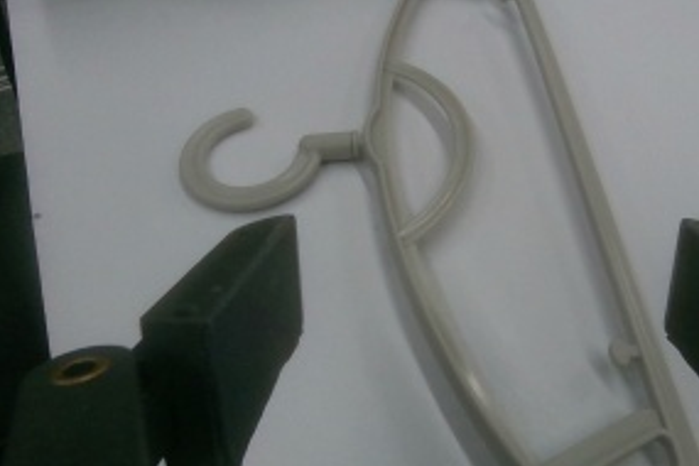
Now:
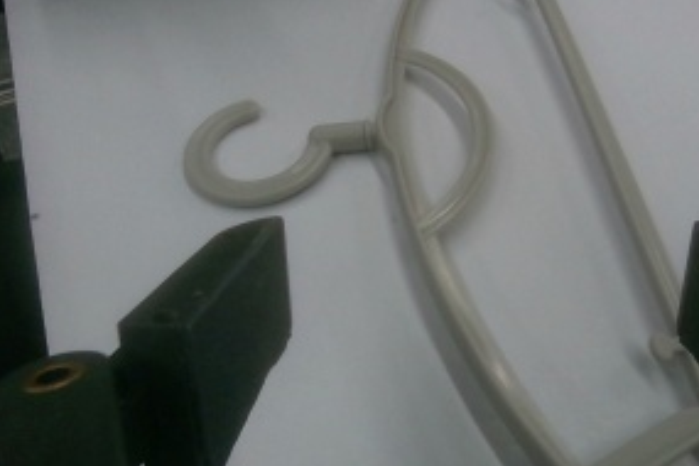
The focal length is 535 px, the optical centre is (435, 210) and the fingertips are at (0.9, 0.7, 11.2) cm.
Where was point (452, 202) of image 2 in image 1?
[432, 211]
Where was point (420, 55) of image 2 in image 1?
[408, 68]
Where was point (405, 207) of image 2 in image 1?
[388, 215]
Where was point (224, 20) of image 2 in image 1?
[220, 28]
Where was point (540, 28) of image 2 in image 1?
[524, 42]
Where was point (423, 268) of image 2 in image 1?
[402, 275]
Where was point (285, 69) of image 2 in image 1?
[278, 78]
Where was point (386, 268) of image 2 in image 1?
[368, 274]
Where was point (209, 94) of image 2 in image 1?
[204, 101]
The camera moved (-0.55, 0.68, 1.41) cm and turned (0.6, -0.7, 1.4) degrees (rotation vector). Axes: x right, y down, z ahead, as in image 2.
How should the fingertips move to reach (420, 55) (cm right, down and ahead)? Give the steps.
Match in image 1: (408, 68)
Lens distortion: small
Corrected for the turn = (408, 68) rotated by (-0.6, 0.7, -1.4) degrees = (411, 75)
Parallax in y = 75 - 55 = 20 px
Pixels from centre = 75 - 210 = -135 px
Depth = (focal length × move down - pixels from centre × move ahead) / parallax = (535 × 0.68 - (-135) × 1.41) / 20 = (363.8 - (-190.35)) / 20 = 554.15 / 20 = 27.7 cm
Right of the camera = (x - centre x) × depth / focal length = (420 - 435) × 27.7 / 535 = -0.8 cm
Down from the camera = (y - centre y) × depth / focal length = (55 - 210) × 27.7 / 535 = -8.0 cm
Offset = (right, down, depth) - fingertips = (-0.8, -8.0, 27.7) - (0.9, 0.7, 11.2) = (-1.7, -8.7, 16.5) cm
Between the fingers? no
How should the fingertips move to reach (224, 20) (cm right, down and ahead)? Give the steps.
Match in image 1: (220, 28)
Lens distortion: small
Corrected for the turn = (220, 28) rotated by (-0.6, 0.7, -1.4) degrees = (224, 40)
Parallax in y = 40 - 20 = 20 px
Pixels from centre = 40 - 210 = -170 px
Depth = (focal length × move down - pixels from centre × move ahead) / parallax = (535 × 0.68 - (-170) × 1.41) / 20 = (363.8 - (-239.7)) / 20 = 603.5 / 20 = 30.2 cm
Right of the camera = (x - centre x) × depth / focal length = (224 - 435) × 30.2 / 535 = -11.9 cm
Down from the camera = (y - centre y) × depth / focal length = (20 - 210) × 30.2 / 535 = -10.7 cm
Offset = (right, down, depth) - fingertips = (-11.9, -10.7, 30.2) - (0.9, 0.7, 11.2) = (-12.8, -11.4, 19.0) cm
Between the fingers? no
